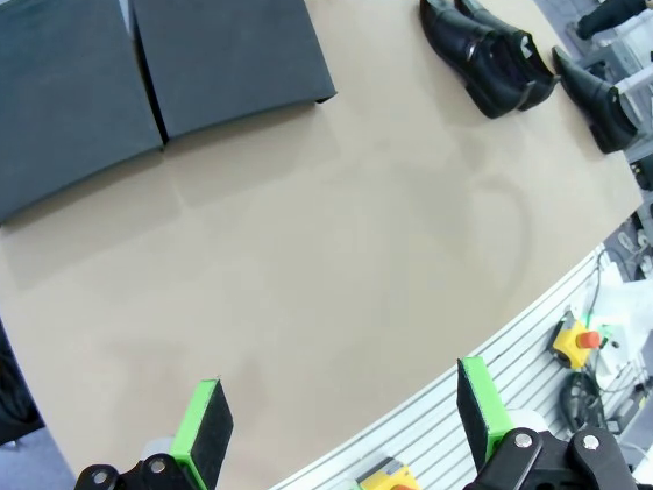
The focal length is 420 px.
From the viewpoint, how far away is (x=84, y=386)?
1.283 ft

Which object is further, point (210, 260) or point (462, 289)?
point (462, 289)

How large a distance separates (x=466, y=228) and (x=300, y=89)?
1.018 ft

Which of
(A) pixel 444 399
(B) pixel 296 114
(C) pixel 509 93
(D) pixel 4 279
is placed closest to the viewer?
(D) pixel 4 279

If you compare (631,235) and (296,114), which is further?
(631,235)

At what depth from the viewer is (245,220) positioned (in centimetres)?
49.5

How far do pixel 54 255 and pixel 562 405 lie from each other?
929mm

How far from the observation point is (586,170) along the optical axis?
0.75m

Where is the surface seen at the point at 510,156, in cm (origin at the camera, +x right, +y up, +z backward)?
(31.6, 15.4, -67.1)

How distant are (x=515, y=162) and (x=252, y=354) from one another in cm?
53.3

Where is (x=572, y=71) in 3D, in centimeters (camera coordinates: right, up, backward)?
(53.2, 38.4, -76.0)

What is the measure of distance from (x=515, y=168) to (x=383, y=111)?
25.7 cm

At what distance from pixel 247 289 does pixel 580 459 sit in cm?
43.0

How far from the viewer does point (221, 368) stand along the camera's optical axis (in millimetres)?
448

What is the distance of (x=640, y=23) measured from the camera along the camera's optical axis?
79.77 inches

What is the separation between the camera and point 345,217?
54.0 cm

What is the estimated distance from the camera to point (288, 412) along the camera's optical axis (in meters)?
0.46

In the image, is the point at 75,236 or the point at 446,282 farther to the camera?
the point at 446,282

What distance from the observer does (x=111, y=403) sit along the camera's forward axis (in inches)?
15.63

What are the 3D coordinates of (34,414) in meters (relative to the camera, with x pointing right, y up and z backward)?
(-0.626, -0.355, -0.695)

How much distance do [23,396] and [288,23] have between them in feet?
2.83

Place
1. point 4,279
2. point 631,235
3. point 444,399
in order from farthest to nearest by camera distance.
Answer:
point 631,235, point 444,399, point 4,279

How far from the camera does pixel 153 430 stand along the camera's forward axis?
405 millimetres
